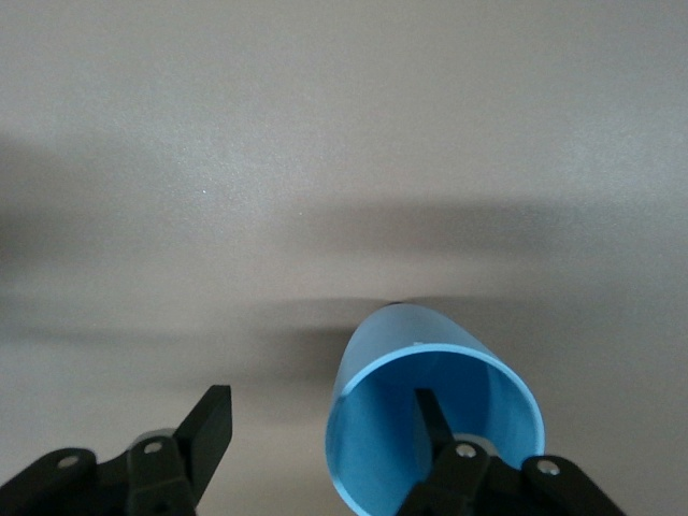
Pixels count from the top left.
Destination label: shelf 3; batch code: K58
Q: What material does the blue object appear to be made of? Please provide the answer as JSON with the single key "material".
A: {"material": "plastic"}
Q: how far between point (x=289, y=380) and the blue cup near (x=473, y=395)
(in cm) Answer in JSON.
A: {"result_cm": 11.0}
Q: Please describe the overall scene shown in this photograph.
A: A blue cup rests on a plain grey surface marked by soft shadows, with its open end facing the camera. Two black gripper fingers extend from the bottom edge of the image, and the one on the right overlaps the opening of the cup.
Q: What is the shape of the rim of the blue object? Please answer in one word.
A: Round
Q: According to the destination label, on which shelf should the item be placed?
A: The item should be placed on shelf 3.
